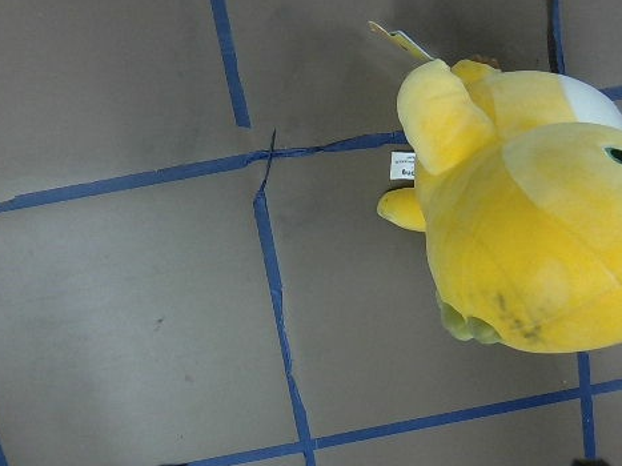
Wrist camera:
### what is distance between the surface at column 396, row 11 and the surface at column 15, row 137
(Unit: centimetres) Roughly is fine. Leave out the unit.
29

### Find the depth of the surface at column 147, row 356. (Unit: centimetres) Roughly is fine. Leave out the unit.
48

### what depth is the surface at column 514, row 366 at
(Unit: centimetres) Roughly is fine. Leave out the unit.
50

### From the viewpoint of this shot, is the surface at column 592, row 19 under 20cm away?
no

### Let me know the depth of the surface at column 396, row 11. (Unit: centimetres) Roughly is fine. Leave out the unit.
44

